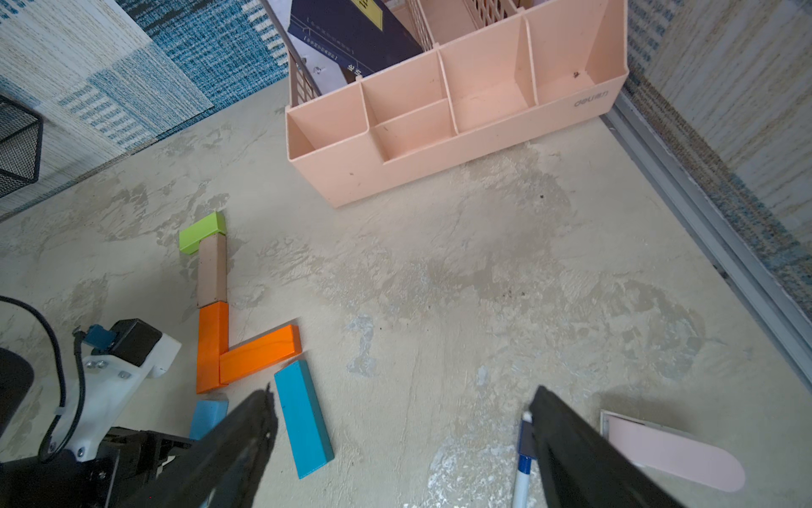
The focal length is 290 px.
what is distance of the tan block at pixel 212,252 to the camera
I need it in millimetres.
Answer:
About 367 mm.
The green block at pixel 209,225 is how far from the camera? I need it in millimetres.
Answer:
About 386 mm.
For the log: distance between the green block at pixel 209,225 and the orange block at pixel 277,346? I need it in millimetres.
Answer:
About 201 mm.
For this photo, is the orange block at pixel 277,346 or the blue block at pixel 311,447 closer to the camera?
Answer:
The blue block.
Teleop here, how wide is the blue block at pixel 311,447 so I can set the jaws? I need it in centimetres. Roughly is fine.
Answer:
About 3 cm.
